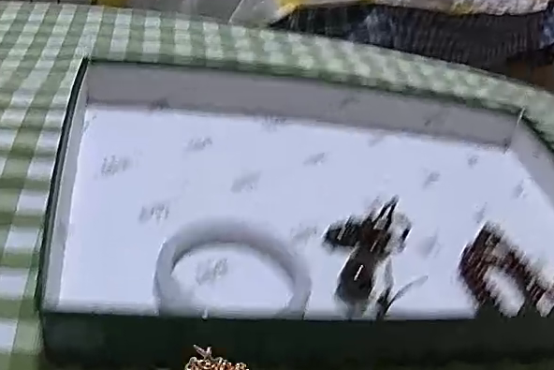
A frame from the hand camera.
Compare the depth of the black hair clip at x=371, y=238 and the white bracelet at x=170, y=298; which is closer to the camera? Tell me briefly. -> Pretty sure it's the white bracelet.
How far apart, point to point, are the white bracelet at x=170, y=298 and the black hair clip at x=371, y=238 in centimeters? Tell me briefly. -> Somewhere around 11.4 cm.
